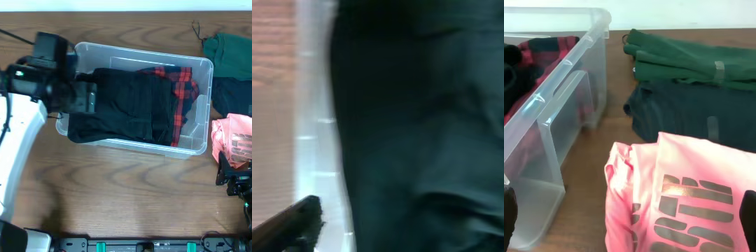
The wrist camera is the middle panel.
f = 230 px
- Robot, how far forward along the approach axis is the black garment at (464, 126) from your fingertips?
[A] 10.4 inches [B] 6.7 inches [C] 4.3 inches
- B
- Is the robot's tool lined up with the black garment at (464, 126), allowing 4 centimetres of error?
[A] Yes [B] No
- B
